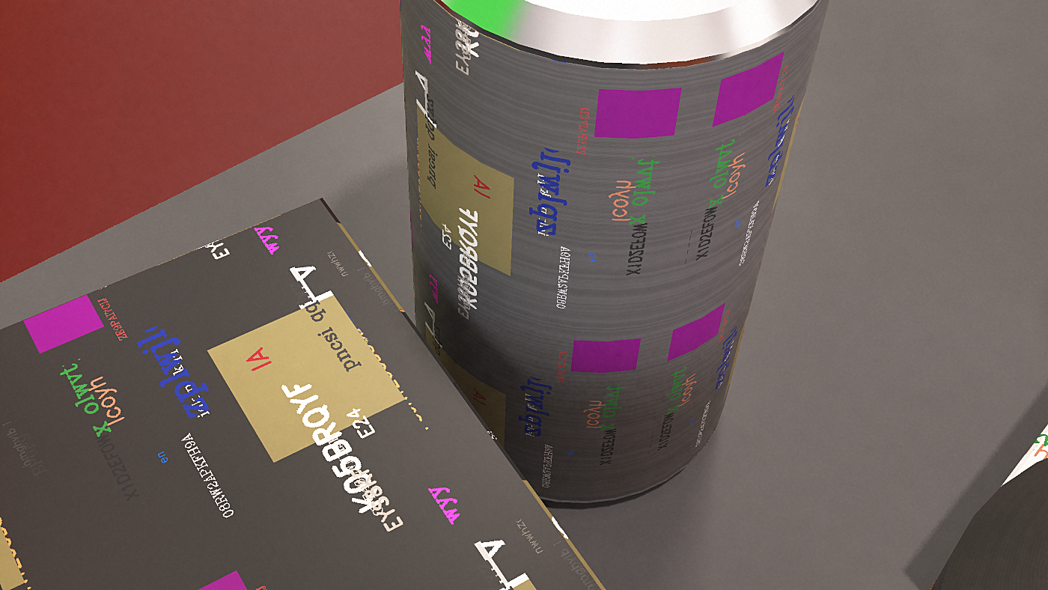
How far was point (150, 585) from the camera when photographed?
17.3cm

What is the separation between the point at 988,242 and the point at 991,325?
0.026m

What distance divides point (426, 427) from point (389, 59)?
1.153 meters

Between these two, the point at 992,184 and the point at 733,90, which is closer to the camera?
the point at 733,90

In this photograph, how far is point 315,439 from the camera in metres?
0.188

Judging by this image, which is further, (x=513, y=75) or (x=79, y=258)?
(x=79, y=258)

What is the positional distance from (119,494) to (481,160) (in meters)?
0.071

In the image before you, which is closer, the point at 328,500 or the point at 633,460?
the point at 328,500

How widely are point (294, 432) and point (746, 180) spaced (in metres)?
0.078

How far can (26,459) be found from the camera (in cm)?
18.5

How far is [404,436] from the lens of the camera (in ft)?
0.620

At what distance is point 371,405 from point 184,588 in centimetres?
3.7

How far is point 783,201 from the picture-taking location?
32.6 centimetres

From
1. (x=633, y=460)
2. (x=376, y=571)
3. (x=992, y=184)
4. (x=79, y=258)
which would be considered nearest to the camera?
(x=376, y=571)

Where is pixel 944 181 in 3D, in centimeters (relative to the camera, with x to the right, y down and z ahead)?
(10.5, -2.8, 33.3)

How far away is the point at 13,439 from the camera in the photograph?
0.612ft

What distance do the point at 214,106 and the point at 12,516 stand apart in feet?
3.681

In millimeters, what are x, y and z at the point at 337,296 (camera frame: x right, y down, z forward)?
(-29, 0, 205)

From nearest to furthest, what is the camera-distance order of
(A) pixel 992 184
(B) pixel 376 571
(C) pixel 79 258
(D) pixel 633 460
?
(B) pixel 376 571, (D) pixel 633 460, (C) pixel 79 258, (A) pixel 992 184

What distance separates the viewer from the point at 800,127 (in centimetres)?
34.3

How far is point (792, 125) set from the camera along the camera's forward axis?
0.691ft

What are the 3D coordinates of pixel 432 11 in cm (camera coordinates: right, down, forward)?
(-1.3, -4.0, 18.9)

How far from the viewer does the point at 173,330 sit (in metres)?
0.200
